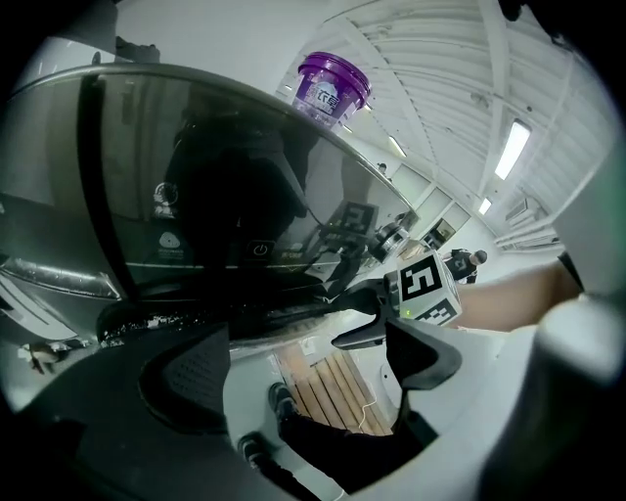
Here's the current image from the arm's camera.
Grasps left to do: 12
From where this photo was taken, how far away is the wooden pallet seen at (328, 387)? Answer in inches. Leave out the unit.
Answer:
30
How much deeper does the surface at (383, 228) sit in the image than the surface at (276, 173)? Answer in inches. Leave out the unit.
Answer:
4
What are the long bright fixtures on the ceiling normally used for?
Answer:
Lighting the room
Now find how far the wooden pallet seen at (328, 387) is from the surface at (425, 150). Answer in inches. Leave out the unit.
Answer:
201
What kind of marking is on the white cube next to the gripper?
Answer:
Black and white square marker patterns
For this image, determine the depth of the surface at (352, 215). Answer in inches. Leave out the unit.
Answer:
5
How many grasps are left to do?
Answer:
12 grasps
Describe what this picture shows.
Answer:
A fisheye view from a gripper up against a glossy dark appliance with a purple tub on top, in a bright white room with people in the background.
